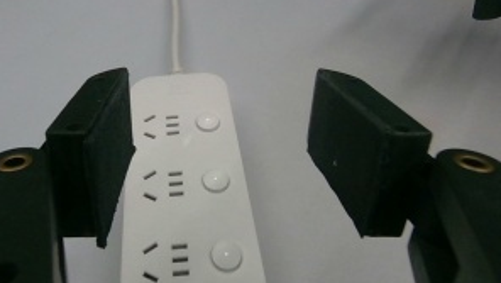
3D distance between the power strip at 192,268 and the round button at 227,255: 0.7 in.
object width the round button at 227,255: 0.5 in.
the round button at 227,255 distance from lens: 7.0 in.
